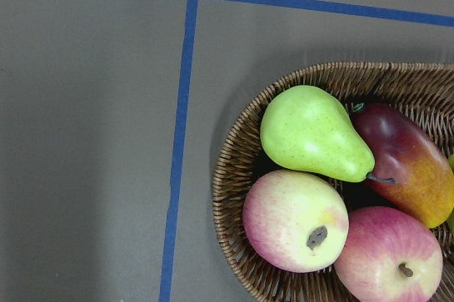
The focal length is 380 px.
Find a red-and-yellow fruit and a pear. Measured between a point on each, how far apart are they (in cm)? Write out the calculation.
Red-and-yellow fruit: pixel (406, 163), depth ≈ 30.8 cm
Pear: pixel (313, 132), depth ≈ 29.9 cm
Difference across the image ≈ 8.2 cm
Depth difference = 30.8 - 29.9 = 0.9 cm
Distance = √(difference across the image² + depth difference²) = √(8.2² + 0.9²) = 8.2 cm
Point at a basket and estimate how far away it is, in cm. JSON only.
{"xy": [236, 163], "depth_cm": 34.0}
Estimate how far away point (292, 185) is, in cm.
30.4
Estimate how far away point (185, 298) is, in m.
0.363
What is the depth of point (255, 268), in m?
0.338
